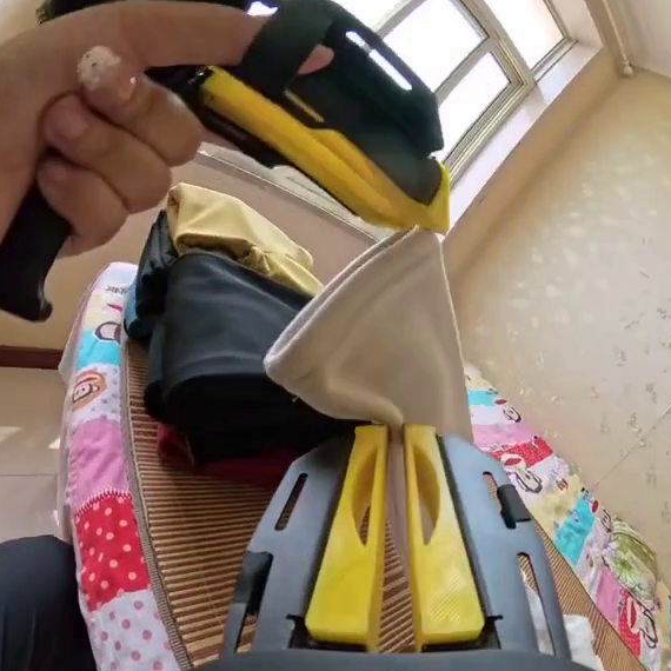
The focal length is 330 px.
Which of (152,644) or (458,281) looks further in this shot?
(458,281)

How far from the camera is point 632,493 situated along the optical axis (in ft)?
3.098

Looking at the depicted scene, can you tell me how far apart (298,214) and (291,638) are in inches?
57.81

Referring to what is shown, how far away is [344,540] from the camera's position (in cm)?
6.7

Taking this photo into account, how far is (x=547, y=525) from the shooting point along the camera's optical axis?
68.8 centimetres

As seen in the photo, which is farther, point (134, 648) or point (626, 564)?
point (626, 564)

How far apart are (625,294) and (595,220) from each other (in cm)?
45.1

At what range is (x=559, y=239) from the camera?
151.8 centimetres

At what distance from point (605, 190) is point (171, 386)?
208.6 centimetres

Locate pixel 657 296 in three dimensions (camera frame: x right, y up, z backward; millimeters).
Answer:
(1442, 312, -1085)

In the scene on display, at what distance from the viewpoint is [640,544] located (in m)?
0.739

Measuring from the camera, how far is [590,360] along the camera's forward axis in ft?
4.176

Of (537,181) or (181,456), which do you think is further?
(537,181)

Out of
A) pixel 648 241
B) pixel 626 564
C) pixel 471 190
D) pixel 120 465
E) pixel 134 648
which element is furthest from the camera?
pixel 471 190

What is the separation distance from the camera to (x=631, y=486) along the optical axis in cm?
96.0

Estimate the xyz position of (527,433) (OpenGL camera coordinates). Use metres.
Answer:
(0.877, -0.411, -1.285)

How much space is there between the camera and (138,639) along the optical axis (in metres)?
0.187

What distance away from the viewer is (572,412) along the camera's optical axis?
127.6 cm

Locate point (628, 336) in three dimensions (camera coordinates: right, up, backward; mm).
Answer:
(1323, 97, -1158)

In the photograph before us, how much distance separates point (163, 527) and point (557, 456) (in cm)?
159.4

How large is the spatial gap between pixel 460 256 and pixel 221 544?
73.50 inches

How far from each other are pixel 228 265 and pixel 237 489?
29.8 centimetres

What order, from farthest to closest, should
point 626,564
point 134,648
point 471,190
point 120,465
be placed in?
point 471,190 > point 626,564 > point 120,465 > point 134,648
